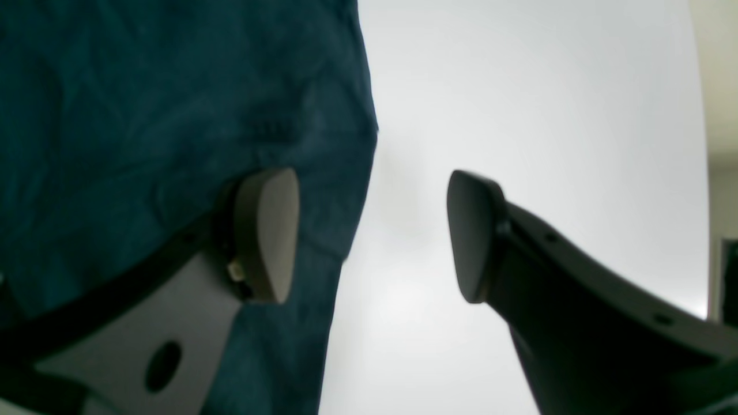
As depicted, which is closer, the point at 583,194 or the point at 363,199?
the point at 363,199

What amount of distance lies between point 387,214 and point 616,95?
30.8cm

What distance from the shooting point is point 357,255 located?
0.213m

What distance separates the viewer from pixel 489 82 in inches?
10.60

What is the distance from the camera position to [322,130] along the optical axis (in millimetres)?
208

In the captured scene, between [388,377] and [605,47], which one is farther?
[605,47]

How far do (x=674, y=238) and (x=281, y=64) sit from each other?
468 millimetres

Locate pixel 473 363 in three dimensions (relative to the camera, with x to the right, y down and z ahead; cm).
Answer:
(7.9, 11.8, 24.0)

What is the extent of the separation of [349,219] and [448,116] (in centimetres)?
11.7

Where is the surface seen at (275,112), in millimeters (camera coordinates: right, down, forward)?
(-59, -60, 198)

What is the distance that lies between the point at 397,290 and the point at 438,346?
54 millimetres

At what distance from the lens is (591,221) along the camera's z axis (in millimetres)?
307

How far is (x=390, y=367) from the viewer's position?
0.215 meters

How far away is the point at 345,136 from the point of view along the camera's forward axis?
215 mm

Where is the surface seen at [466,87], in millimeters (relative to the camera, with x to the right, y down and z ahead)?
(80, -99, 260)

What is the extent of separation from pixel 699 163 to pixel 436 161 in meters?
0.412

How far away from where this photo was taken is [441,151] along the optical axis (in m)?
0.245

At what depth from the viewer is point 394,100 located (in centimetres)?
23.3

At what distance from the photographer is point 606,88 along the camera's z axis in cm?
33.4

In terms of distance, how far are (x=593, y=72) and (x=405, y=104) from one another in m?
0.234

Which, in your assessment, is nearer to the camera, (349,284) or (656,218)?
(349,284)
